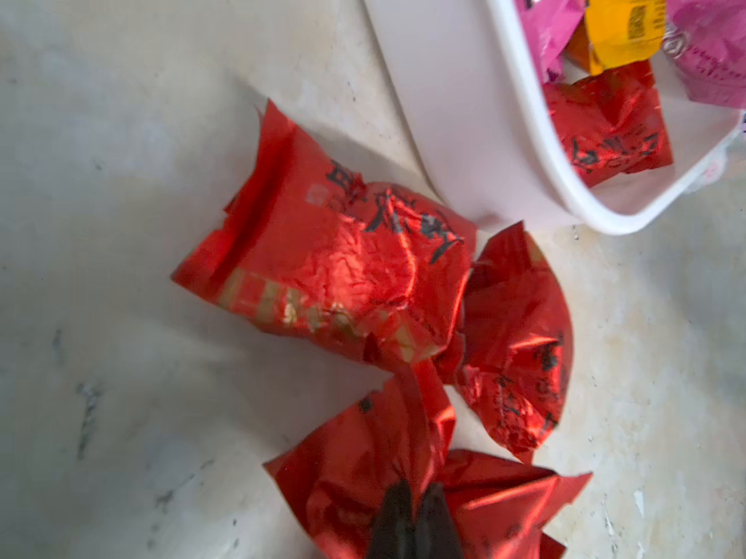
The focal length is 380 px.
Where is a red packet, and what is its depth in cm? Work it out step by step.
Pixel: (335, 258)
Endpoints: (295, 336), (380, 183)
Size in pixels = √((380 − 295)² + (336 − 183)²) = 175 px
Physical size ≈ 4.8 cm
Depth = focal length × physical size ÷ size in pixels = 380 × 4.8 ÷ 175 = 10.4 cm
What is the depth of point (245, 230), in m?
0.102
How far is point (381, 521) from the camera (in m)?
0.077
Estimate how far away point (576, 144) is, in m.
0.168
